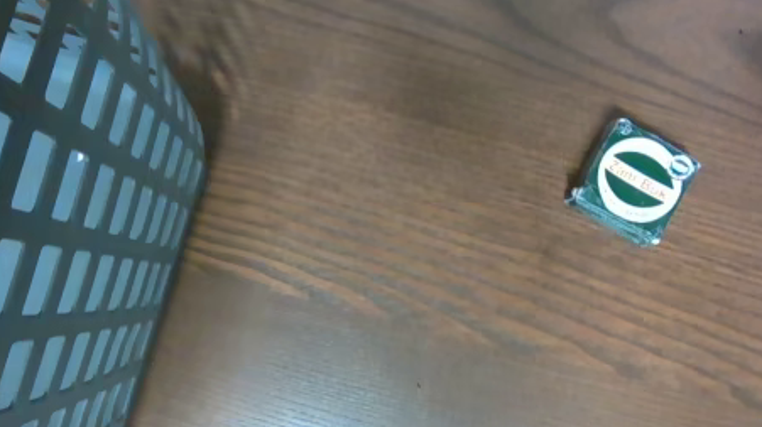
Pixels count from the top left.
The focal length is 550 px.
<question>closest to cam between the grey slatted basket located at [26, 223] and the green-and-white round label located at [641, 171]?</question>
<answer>The grey slatted basket</answer>
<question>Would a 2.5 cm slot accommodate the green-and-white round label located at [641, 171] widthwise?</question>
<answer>No</answer>
